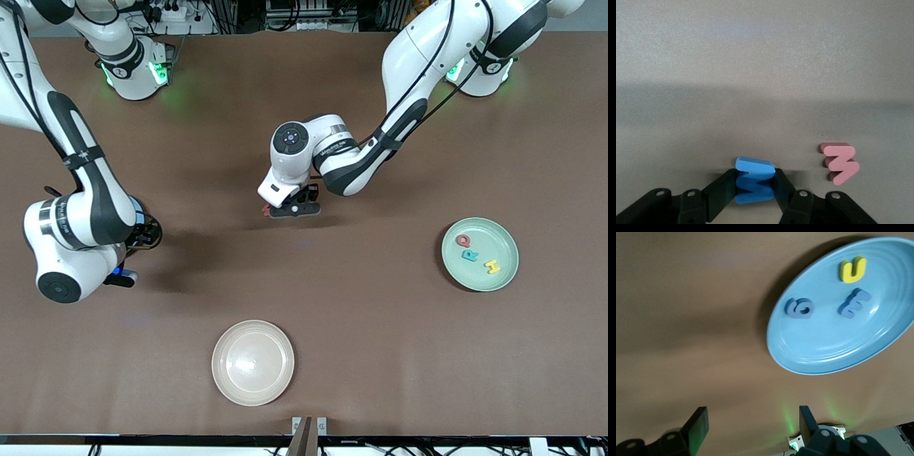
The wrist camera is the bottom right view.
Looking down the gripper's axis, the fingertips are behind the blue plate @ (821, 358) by 11.5 cm.
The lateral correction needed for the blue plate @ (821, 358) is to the right.
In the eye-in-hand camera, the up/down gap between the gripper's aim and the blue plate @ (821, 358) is 2.5 cm up.
